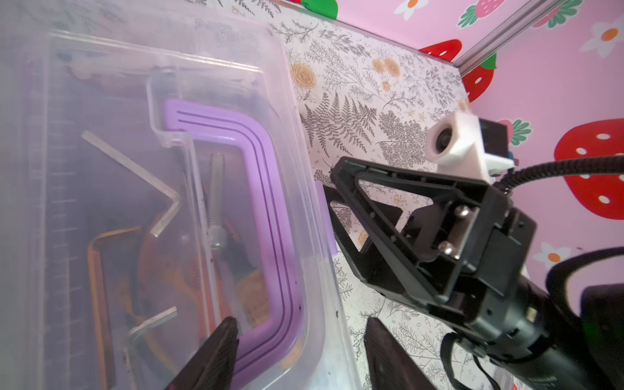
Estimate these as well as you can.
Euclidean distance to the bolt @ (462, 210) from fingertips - 99 mm
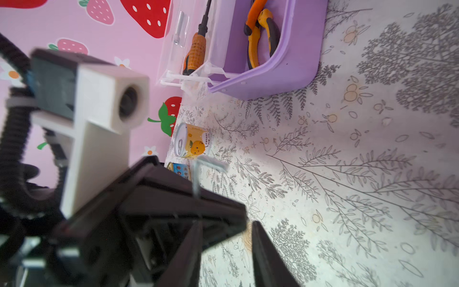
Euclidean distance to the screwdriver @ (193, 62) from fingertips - 249 mm
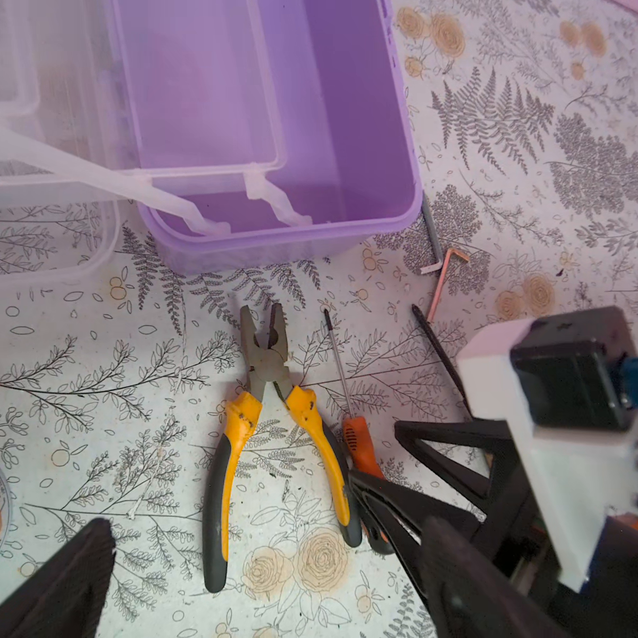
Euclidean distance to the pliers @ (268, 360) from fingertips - 138 mm
